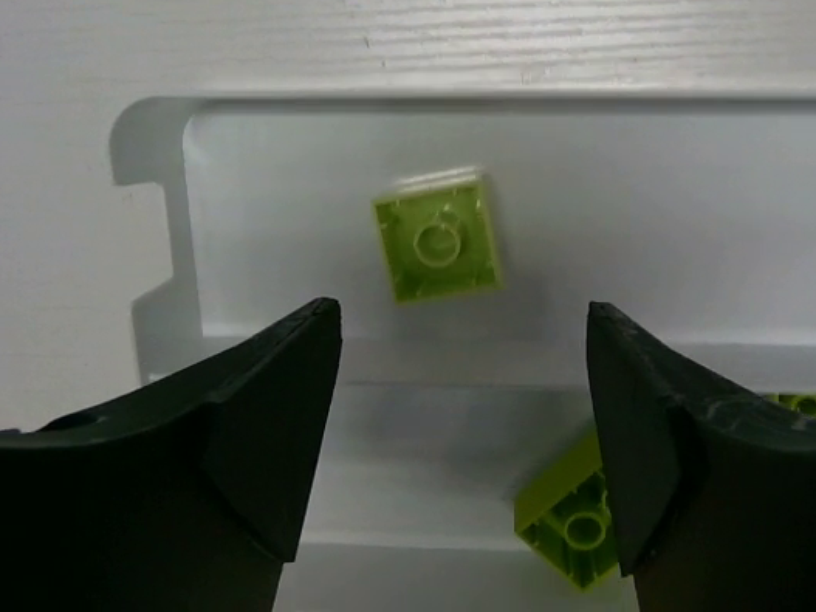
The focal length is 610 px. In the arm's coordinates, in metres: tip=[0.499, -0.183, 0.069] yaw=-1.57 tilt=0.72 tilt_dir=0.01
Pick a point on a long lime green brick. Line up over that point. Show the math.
Long lime green brick: at (561, 510)
Going straight down, the gripper lands at: (465, 290)
Gap right in the image: about 0.029 m
Gap up in the image: about -0.072 m
Image right, in the arm's axes = (cos(yaw), sin(yaw)) = (cos(-1.57), sin(-1.57)) = (0.001, -1.000)
Image up, in the arm's axes = (-sin(yaw), cos(yaw)) = (1.000, 0.001)
Move = gap right * image right + gap up * image up = 0.029 * (0.001, -1.000) + (-0.072) * (1.000, 0.001) = (-0.072, -0.029) m
Target = tip + move = (0.499, -0.183) + (-0.072, -0.029) = (0.427, -0.212) m
Distance to move = sqrt((-0.072)^2 + (-0.029)^2) = 0.078 m
Lined up before moving (within 0.02 m)? 0.078 >= 0.02, so no
